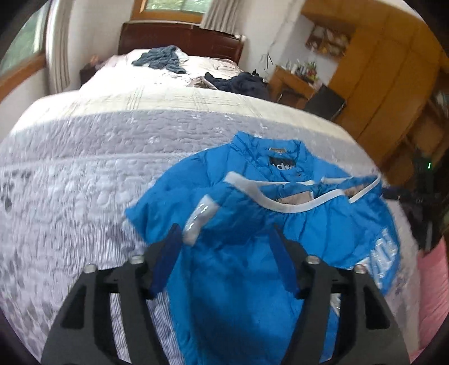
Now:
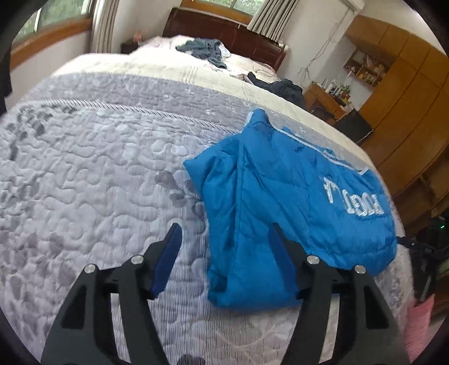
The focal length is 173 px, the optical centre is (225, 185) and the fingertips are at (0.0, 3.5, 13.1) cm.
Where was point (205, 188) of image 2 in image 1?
[148, 237]
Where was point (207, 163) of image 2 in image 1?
[141, 213]
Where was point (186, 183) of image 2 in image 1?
[134, 233]
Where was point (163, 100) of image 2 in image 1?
[105, 141]
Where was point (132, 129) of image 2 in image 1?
[79, 184]
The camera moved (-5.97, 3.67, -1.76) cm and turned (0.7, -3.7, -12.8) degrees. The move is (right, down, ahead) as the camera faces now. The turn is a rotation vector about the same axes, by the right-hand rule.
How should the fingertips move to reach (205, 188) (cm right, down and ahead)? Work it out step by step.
In image 1: (148, 237)
Lens distortion: too large to triangulate
Depth by eye: about 17.3 cm
Right of the camera = (x - centre x) * depth / focal length = (205 - 225) * 17.3 / 173 = -2.0 cm
Down from the camera = (y - centre y) * depth / focal length = (188 - 185) * 17.3 / 173 = 0.3 cm
Offset = (right, down, depth) - fingertips = (-2.0, 0.3, 17.3) - (0.0, 3.5, 13.1) = (-2.0, -3.2, 4.2) cm
Between the fingers? no
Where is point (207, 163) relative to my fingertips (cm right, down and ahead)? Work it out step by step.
In image 1: (141, 213)
Lens distortion: too large to triangulate
Depth by eye: about 17.8 cm
Right of the camera = (x - centre x) * depth / focal length = (207 - 225) * 17.8 / 173 = -1.9 cm
Down from the camera = (y - centre y) * depth / focal length = (163 - 185) * 17.8 / 173 = -2.3 cm
Offset = (right, down, depth) - fingertips = (-1.9, -2.3, 17.8) - (0.0, 3.5, 13.1) = (-1.9, -5.8, 4.7) cm
Between the fingers? no
